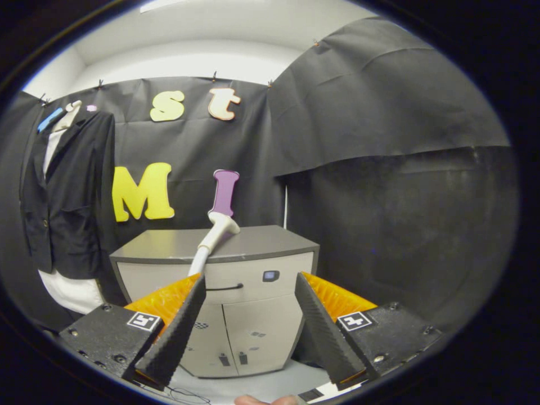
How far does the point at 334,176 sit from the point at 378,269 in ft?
1.345

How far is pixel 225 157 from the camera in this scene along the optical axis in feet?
3.114

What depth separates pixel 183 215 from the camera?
853 mm

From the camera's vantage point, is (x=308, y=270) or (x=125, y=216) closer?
(x=308, y=270)

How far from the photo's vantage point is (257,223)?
1.075 meters

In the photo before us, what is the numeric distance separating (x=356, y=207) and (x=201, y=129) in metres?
0.864

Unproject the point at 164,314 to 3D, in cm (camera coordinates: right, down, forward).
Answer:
(-5.8, 7.4, 7.0)

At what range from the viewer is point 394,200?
0.421 metres

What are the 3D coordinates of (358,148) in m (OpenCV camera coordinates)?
(0.262, -0.180, 0.466)

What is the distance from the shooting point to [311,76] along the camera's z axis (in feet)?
1.852

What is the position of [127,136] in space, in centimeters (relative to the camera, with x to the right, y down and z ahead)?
(-71.9, -40.1, 65.3)

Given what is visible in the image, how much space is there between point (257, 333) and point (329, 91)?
0.960 m

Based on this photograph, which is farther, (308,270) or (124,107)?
(124,107)

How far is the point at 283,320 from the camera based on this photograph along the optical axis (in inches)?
17.38

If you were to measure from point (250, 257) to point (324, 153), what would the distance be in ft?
1.525

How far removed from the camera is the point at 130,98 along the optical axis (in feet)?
2.051

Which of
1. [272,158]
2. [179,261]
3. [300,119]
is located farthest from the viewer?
[272,158]

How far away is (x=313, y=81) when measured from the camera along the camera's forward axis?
1.870 ft

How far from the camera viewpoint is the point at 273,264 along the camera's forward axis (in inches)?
16.22

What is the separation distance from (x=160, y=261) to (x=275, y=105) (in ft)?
3.325

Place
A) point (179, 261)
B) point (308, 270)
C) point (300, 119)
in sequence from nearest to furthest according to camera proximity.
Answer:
point (179, 261), point (308, 270), point (300, 119)

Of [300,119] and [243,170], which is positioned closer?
[300,119]

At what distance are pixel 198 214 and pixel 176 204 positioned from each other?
0.437 feet
